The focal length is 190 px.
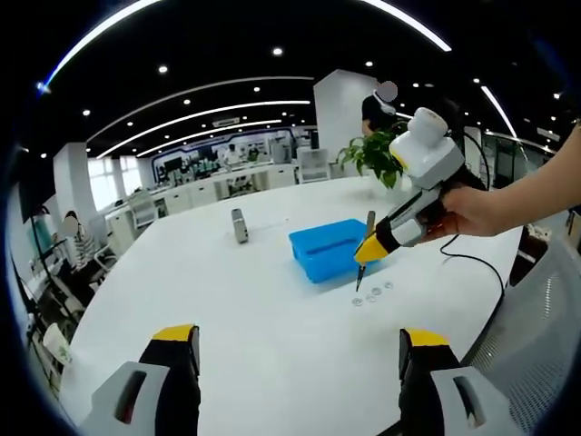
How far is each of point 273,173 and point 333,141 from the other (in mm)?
1417

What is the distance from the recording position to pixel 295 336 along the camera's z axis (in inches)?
9.12

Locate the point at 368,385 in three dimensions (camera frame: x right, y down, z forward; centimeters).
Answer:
(7.3, 16.4, 15.3)

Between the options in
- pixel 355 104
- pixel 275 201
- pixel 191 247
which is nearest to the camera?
pixel 191 247

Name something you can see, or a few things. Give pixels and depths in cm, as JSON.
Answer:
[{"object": "blue container", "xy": [329, 251], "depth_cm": 41.7}, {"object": "potted plant", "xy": [368, 153], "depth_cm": 68.2}]

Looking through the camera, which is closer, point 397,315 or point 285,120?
point 397,315

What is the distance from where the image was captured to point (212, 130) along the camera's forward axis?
4483 millimetres

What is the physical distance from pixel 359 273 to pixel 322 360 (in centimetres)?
12.5

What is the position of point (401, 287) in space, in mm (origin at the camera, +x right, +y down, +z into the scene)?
(172, 88, 288)

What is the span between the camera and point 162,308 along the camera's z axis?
28.0 centimetres

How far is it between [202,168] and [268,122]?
2279 millimetres

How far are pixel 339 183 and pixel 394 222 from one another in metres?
0.963

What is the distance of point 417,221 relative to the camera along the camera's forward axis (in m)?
0.170

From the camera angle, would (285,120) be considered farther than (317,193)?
Yes

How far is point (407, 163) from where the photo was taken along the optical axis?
16.6cm

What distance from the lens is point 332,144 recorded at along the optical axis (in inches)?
128.34

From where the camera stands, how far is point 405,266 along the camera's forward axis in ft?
1.105

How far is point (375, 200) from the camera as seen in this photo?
0.746 meters
